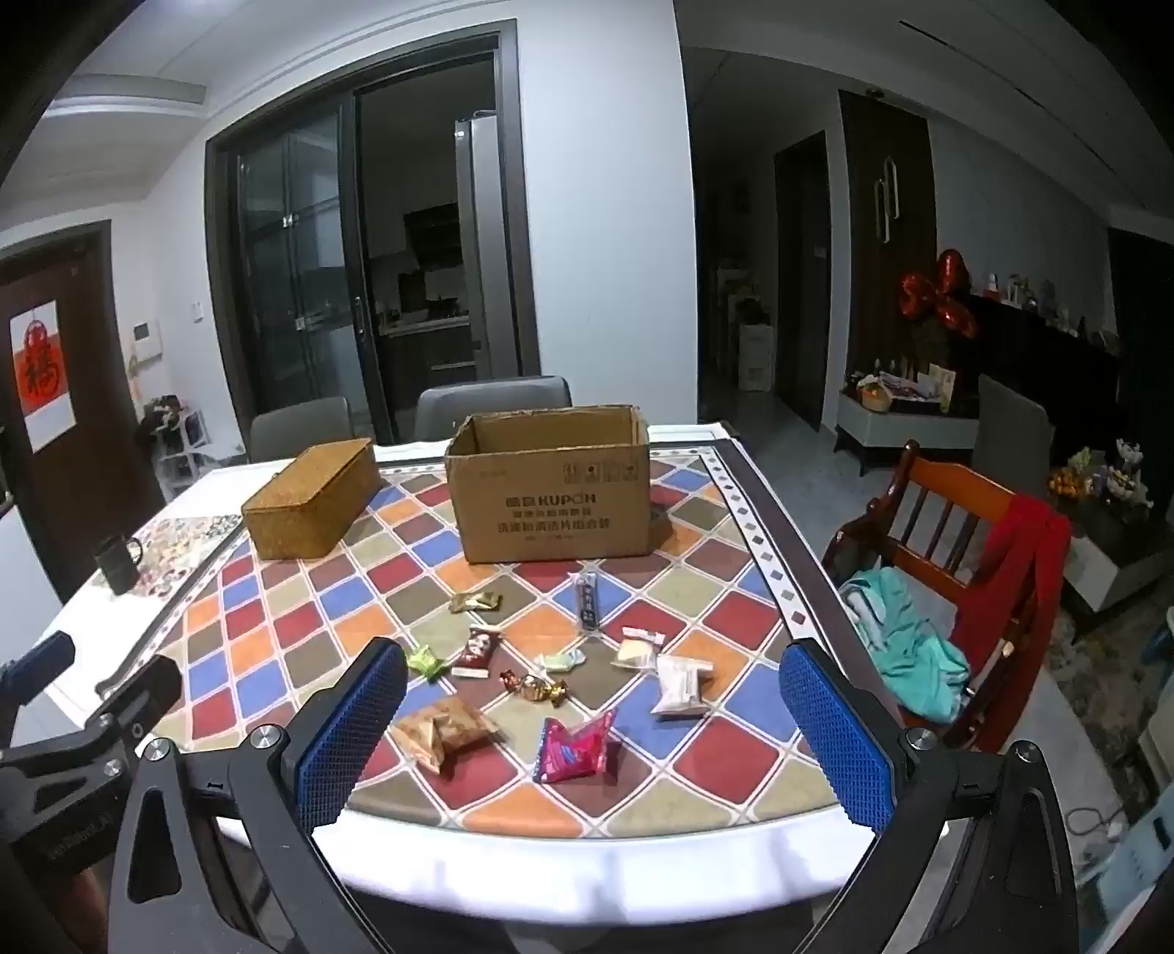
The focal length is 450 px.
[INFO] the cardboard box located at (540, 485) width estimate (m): 0.226
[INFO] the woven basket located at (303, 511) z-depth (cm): 55.5
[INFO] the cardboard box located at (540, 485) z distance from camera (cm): 50.3
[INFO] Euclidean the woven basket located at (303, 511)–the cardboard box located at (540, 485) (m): 0.362
